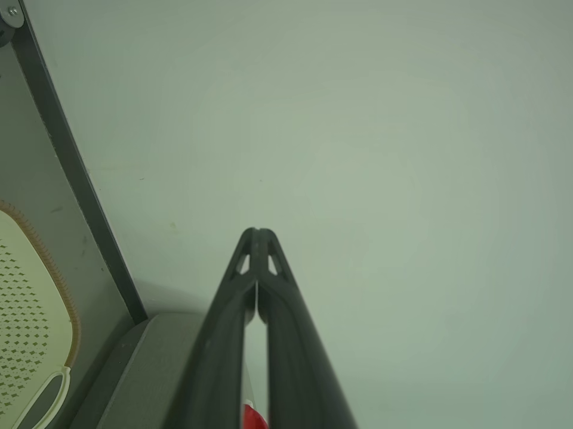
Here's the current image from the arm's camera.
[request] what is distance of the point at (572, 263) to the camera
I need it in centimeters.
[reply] 67.9 cm
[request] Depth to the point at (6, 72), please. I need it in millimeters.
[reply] 458 mm
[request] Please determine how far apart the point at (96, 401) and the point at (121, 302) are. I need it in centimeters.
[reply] 27.3 cm
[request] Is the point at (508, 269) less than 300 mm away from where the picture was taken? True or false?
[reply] false
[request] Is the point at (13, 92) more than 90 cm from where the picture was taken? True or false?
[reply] false
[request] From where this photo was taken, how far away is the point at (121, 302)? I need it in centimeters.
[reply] 76.8 cm
